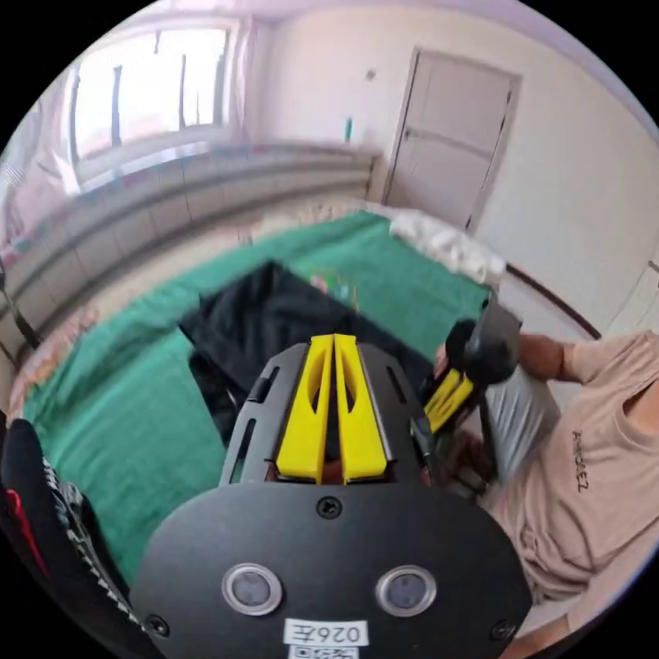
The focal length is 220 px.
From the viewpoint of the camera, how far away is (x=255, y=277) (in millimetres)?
586

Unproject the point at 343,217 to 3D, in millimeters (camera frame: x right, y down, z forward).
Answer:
(71, -619, 1110)

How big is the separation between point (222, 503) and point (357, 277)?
0.73 m

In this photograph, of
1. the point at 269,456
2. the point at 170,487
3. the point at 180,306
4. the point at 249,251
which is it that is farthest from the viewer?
the point at 249,251

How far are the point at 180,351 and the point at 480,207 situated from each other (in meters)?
3.05

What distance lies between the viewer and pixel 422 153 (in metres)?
1.99

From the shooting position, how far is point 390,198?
8.517 ft

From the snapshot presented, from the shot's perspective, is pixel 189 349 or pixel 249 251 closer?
pixel 189 349

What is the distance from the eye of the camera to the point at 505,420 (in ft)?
1.38

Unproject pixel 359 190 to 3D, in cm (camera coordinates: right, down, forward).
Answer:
(38.0, -184.0, 254.5)

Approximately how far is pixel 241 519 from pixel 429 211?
10.292ft

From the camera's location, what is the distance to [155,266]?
708 millimetres

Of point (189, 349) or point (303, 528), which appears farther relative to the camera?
point (189, 349)

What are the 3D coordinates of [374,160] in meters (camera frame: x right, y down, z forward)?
(0.577, -2.248, 2.360)

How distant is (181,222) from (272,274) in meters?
1.10

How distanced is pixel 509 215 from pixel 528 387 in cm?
259.4

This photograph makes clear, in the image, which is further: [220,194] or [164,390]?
[220,194]

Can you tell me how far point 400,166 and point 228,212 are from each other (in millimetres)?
2209

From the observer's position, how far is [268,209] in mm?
1681

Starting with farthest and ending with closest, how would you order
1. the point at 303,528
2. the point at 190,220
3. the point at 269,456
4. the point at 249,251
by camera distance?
the point at 190,220
the point at 249,251
the point at 269,456
the point at 303,528

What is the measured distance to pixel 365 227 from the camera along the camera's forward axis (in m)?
1.06

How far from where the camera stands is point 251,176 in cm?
135.5

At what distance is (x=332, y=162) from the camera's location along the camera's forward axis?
6.206 ft
